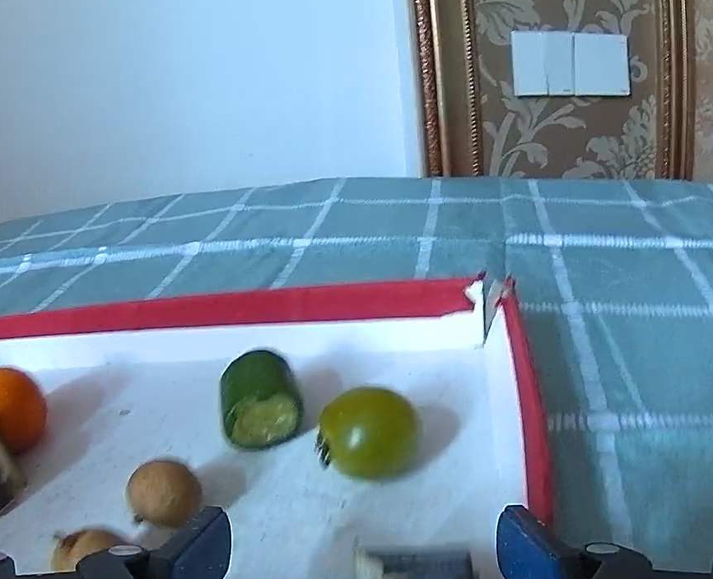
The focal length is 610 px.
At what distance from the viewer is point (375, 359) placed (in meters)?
0.291

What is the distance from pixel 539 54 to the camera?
0.761 meters

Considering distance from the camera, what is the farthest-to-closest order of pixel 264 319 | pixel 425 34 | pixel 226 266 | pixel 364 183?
pixel 425 34 > pixel 364 183 > pixel 226 266 > pixel 264 319

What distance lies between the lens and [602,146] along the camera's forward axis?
0.819 metres

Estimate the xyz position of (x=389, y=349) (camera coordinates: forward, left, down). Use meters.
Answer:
(0.295, -0.016, 0.028)

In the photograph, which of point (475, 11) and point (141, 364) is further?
point (475, 11)

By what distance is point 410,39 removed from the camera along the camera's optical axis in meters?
0.744

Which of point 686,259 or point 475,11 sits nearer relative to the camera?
point 686,259

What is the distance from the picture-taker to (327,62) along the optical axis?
825 millimetres

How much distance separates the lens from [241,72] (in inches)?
32.25

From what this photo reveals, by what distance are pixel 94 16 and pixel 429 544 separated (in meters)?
0.847

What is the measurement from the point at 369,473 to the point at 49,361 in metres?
0.214

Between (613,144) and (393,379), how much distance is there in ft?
2.284

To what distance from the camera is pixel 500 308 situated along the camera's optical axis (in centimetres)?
27.9

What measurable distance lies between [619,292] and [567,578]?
0.281 meters

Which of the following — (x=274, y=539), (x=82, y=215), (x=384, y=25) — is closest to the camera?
(x=274, y=539)

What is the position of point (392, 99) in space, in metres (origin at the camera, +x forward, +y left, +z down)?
(0.854, -0.050, -0.273)

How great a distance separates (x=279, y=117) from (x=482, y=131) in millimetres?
280

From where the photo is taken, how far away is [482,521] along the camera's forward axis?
19.3 centimetres

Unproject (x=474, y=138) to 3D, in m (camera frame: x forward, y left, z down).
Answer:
(0.794, -0.155, -0.203)

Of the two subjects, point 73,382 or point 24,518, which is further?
point 73,382

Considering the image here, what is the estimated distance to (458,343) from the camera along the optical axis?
0.291 metres

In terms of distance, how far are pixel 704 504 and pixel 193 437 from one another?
20.6 centimetres
